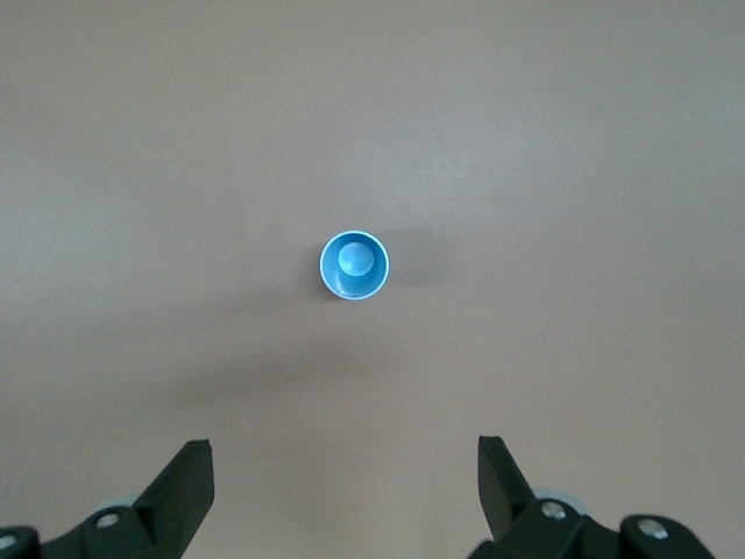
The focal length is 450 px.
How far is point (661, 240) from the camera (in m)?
0.61
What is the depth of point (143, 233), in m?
0.61
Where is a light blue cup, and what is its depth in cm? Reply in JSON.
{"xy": [355, 264], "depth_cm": 60.8}
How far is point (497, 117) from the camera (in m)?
0.58
